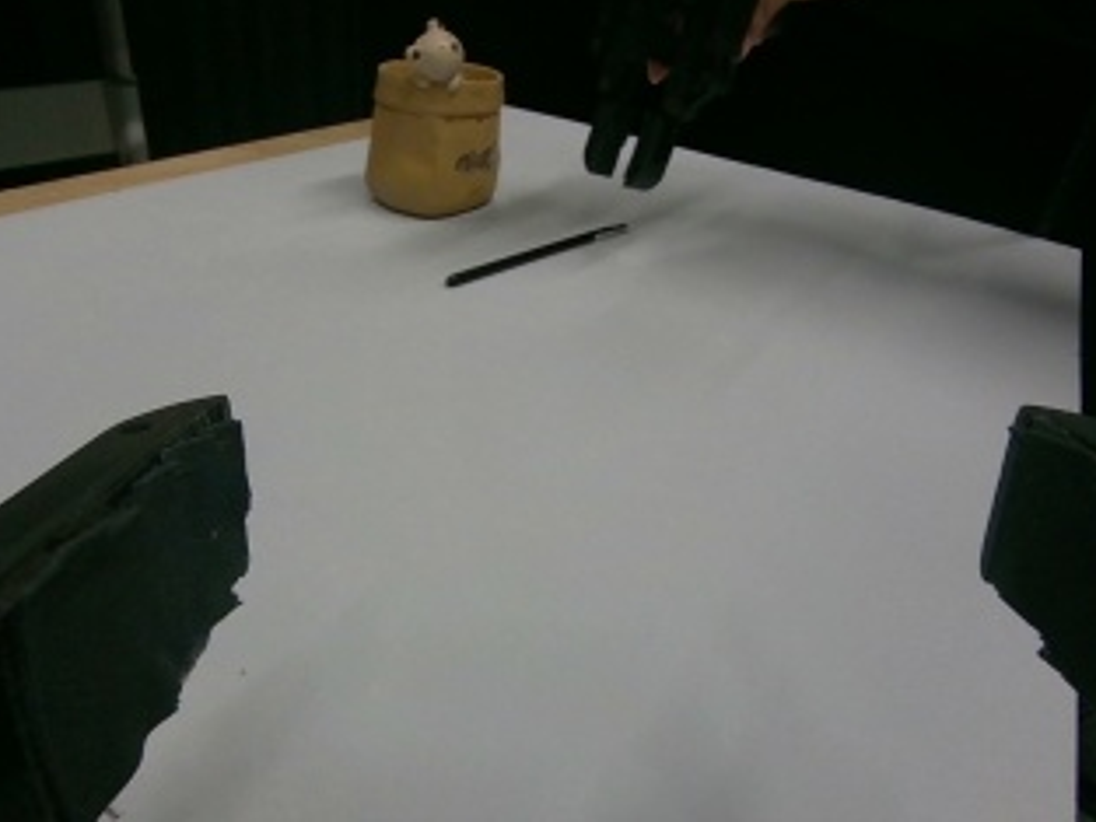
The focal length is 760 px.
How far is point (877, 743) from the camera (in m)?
0.186
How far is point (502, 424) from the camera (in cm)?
28.4
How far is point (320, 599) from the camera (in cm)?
20.5
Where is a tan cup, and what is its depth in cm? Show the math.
Pixel: (435, 124)
Endpoints: (429, 215), (437, 86)
Size in the image = √((437 − 429)² + (215 − 86)²) = 129 px
Real size ≈ 7.2 cm
Distance from the camera = focal length × real size ÷ size in the image = 760 × 7.2 ÷ 129 = 42.4 cm
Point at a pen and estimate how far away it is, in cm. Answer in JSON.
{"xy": [597, 236], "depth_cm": 45.5}
